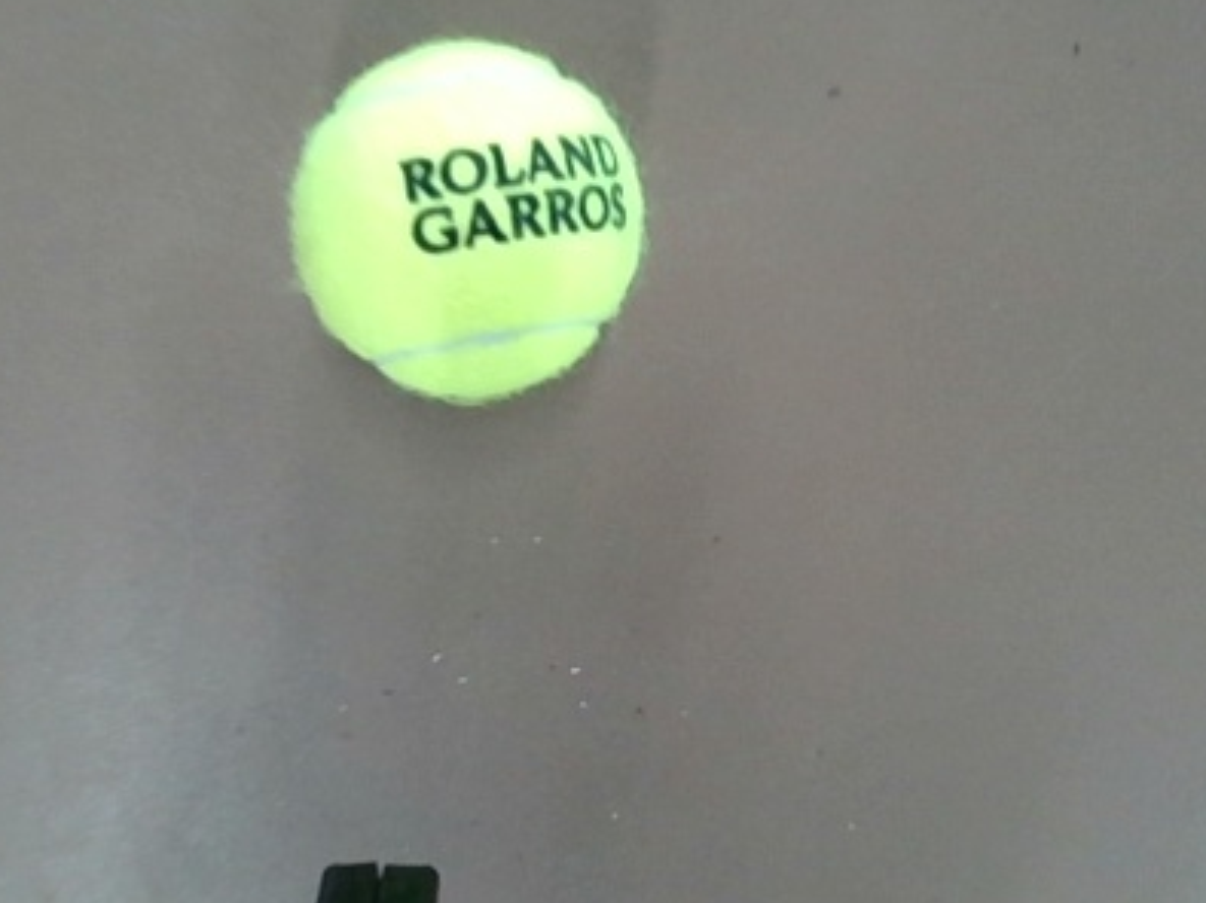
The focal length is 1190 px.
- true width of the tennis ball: 7 cm
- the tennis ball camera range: 20 cm
